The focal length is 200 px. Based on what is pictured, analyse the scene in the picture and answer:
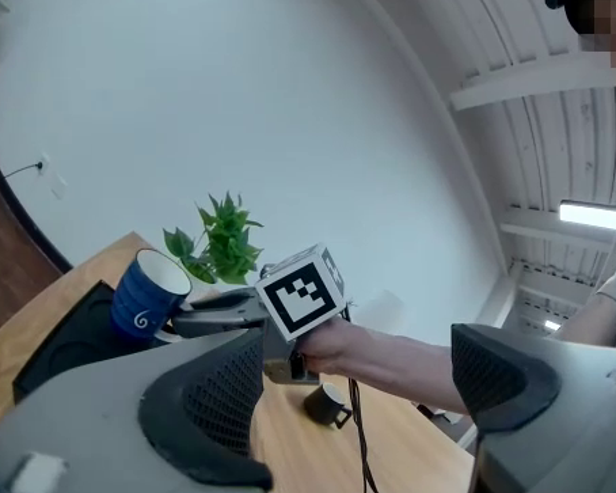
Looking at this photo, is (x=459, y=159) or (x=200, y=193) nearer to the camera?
(x=200, y=193)

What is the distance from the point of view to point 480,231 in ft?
5.575

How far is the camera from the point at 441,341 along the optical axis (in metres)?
1.874

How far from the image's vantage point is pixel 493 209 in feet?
5.042

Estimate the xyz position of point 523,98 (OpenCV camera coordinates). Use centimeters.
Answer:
(156.9, -110.3, 75.6)

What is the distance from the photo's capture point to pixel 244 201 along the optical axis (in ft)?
3.633

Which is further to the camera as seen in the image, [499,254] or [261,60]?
[499,254]

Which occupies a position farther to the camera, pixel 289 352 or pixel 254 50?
pixel 254 50

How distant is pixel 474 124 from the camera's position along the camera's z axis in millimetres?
1247

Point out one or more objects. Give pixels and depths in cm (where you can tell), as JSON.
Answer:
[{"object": "blue cup", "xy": [148, 294]}, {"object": "black cup", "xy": [324, 405], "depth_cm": 40.9}]

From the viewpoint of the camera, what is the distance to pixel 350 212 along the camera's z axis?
1272 millimetres

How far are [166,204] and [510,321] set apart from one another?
15.191ft

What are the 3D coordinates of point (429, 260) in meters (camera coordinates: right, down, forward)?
(1.018, 0.138, 1.544)

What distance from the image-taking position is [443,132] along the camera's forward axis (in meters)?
1.320

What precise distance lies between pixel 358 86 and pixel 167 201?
134.6cm

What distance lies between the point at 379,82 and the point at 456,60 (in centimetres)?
83.0

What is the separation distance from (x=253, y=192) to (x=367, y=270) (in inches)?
35.37

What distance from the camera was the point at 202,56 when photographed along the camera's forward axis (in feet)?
2.763
